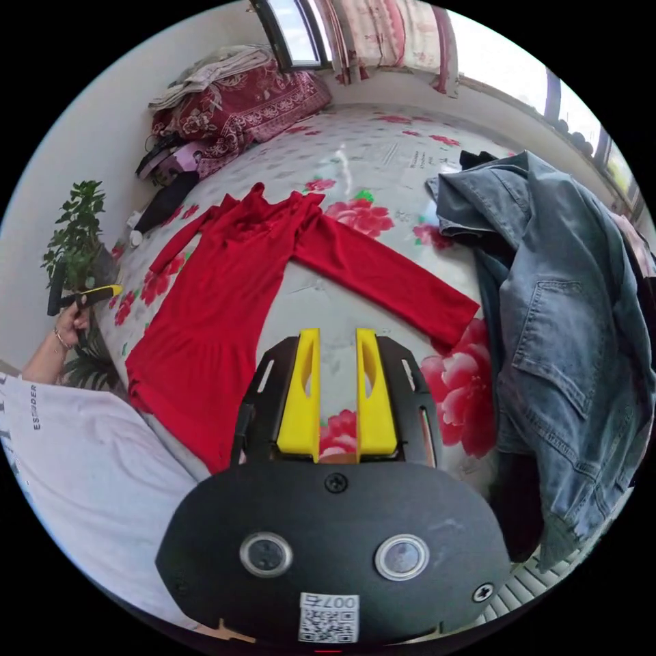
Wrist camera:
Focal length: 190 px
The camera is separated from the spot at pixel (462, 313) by 257 mm.
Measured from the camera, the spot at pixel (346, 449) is 230 mm away.
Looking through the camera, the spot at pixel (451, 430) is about 213 mm away.
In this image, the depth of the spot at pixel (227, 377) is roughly 287 mm.
